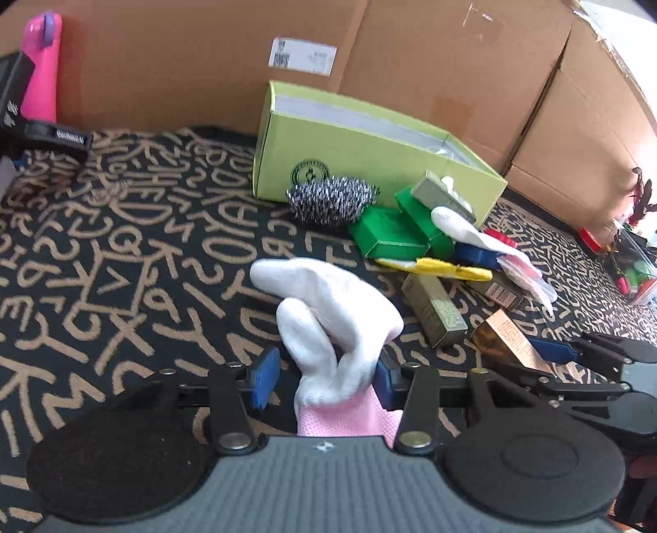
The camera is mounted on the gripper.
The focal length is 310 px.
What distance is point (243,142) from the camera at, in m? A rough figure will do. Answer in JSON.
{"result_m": 0.37}
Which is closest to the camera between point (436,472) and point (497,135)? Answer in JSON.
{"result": "point (436,472)"}
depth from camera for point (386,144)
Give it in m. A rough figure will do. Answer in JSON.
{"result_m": 0.25}
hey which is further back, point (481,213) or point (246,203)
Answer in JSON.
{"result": "point (481,213)"}
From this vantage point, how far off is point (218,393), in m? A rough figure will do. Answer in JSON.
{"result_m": 0.08}
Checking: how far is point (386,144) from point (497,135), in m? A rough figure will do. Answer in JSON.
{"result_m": 0.32}
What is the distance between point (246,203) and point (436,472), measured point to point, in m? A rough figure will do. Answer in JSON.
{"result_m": 0.27}
